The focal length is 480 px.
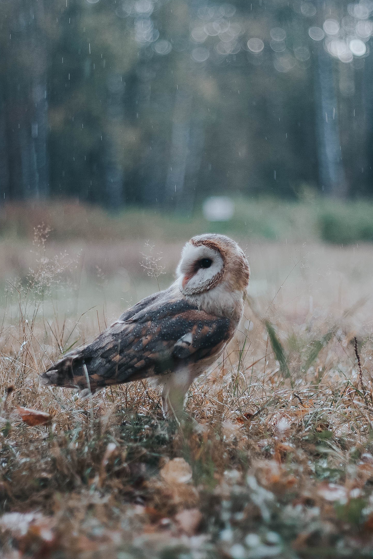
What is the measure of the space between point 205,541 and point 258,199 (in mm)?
15103

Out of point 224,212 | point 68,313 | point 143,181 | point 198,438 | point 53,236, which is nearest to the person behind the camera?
point 198,438

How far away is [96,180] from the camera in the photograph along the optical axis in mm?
19082

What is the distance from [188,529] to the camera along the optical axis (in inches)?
70.6

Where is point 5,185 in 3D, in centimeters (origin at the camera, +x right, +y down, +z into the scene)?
(-621, -322, 1671)

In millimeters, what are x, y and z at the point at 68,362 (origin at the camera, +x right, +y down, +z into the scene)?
(-654, 458, 2669)

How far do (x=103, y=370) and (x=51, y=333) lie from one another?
5.81 ft

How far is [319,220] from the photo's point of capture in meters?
13.3

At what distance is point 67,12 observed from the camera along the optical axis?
14567mm

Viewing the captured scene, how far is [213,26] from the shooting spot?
699 inches

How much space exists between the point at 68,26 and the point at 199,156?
26.8 ft

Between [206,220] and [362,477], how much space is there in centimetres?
1278

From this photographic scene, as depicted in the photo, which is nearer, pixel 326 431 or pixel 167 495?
pixel 167 495

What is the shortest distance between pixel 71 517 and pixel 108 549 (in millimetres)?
389

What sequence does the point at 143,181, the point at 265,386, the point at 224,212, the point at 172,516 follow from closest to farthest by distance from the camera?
the point at 172,516 → the point at 265,386 → the point at 224,212 → the point at 143,181

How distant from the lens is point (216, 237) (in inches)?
108

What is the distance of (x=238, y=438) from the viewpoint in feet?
7.89

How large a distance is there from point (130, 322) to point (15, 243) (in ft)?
25.7

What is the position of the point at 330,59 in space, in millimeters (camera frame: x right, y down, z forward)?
(5486, -8403, 18621)

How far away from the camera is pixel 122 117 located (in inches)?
656

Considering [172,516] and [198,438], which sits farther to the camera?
[198,438]

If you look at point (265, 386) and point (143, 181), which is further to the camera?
point (143, 181)

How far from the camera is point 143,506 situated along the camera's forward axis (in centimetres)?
204
